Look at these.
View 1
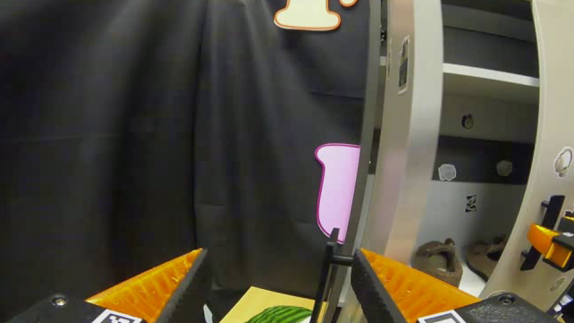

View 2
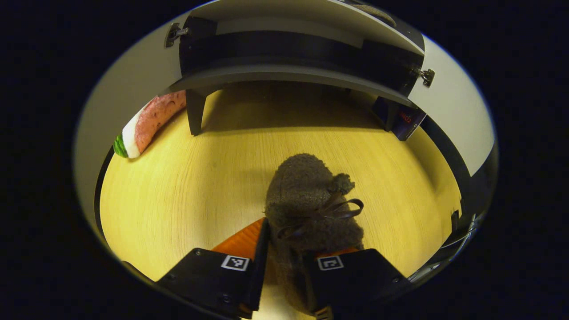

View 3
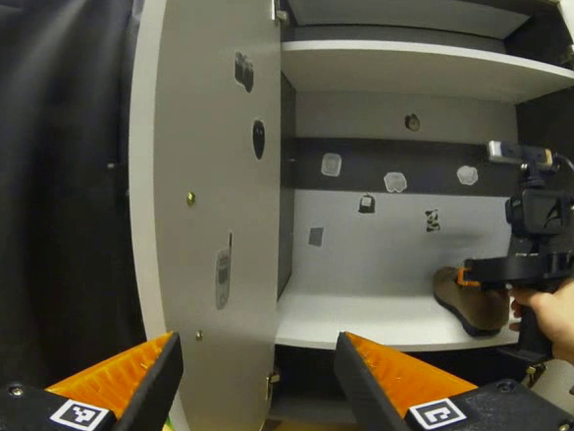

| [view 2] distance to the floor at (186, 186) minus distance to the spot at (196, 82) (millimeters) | 33 |
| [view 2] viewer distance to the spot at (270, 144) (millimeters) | 219 |
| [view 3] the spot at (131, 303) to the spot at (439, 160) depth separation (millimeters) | 143 |
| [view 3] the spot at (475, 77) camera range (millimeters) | 406 |
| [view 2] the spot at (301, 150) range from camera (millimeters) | 219 |
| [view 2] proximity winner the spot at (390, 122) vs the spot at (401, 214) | spot at (401, 214) |
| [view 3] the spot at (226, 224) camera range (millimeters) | 217 |
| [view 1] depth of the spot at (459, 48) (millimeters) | 550 |
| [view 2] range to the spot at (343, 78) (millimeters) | 168 |
